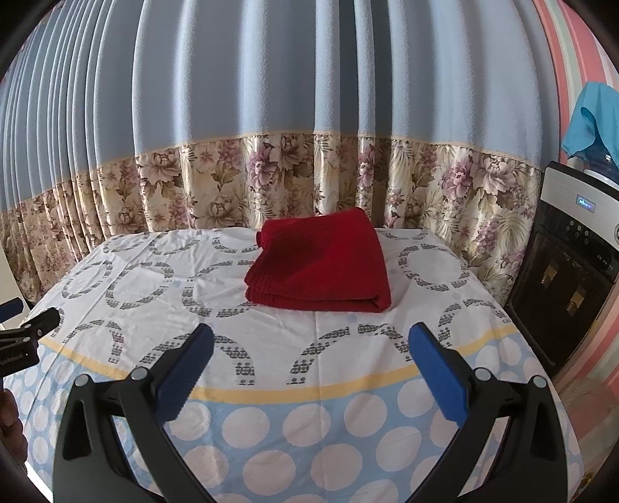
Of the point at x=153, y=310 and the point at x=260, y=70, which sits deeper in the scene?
The point at x=260, y=70 is further away.

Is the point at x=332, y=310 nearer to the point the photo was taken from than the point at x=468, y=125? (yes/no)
yes

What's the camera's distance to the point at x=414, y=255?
I'd estimate 19.1 inches.

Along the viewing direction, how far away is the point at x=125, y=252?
The point at x=125, y=252 sits about 20.0 inches away.

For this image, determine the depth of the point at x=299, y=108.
It's about 24.2 inches away.

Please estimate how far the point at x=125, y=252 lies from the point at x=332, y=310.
22.5 inches or so.

